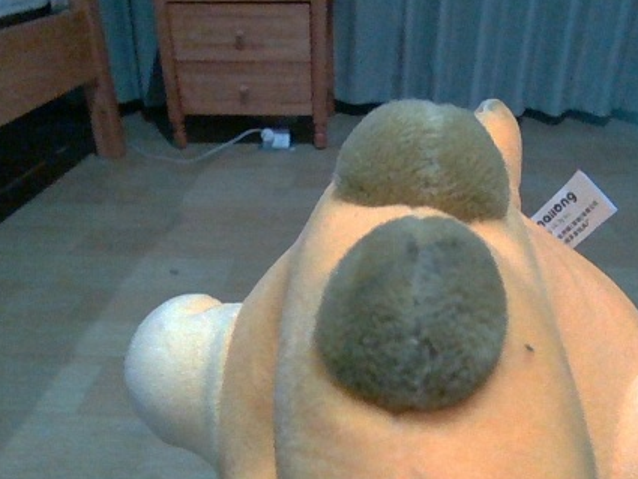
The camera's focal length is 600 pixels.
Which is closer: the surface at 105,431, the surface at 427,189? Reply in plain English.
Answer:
Of the surface at 105,431 and the surface at 427,189, the shallower in depth is the surface at 427,189.
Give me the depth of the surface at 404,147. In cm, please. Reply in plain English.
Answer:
Seen from the camera, the surface at 404,147 lies at a depth of 8.9 centimeters.
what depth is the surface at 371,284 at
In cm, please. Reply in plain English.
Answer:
As far as I can tell, the surface at 371,284 is 6.7 centimeters from the camera.
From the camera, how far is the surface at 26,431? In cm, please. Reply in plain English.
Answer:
In camera coordinates, the surface at 26,431 has a depth of 82.4 centimeters.
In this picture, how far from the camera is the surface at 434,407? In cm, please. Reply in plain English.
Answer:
The camera sees the surface at 434,407 at a depth of 6.5 centimeters.
